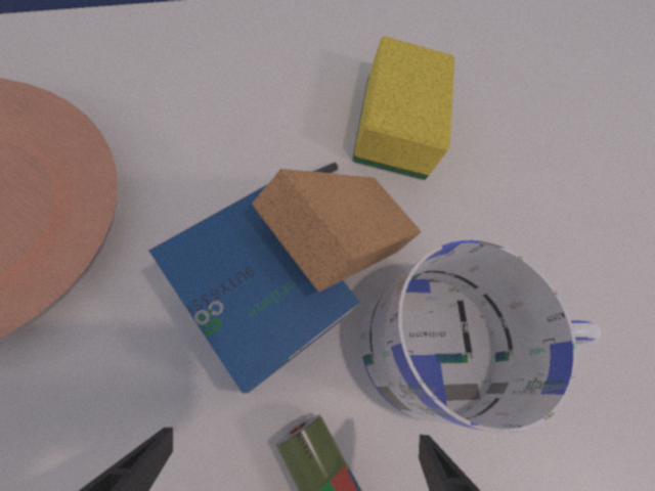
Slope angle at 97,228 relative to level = 12 deg
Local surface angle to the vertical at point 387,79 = 90 deg
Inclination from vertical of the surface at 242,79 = 90 deg
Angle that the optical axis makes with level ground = 66 deg
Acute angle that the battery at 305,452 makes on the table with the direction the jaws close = 57 deg
